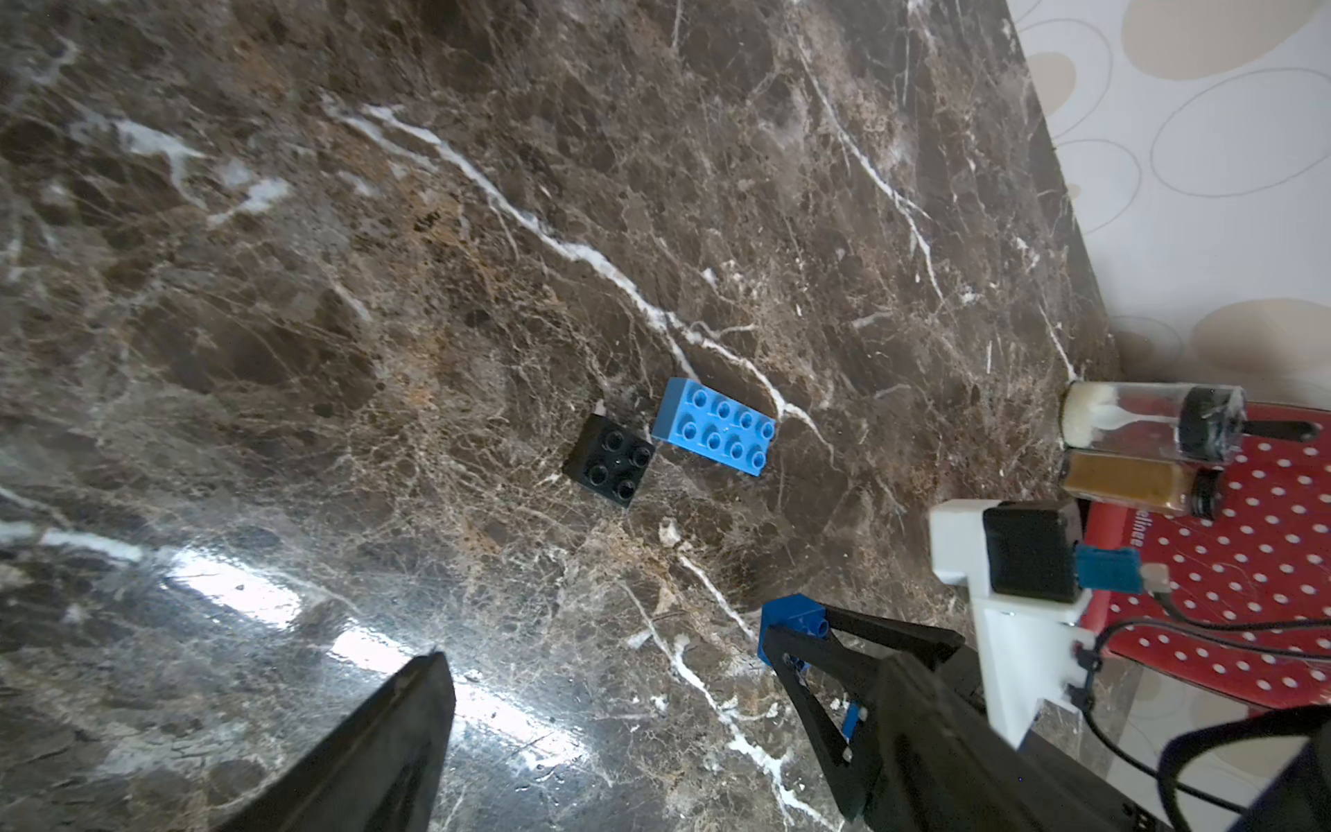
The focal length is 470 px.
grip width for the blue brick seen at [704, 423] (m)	0.031
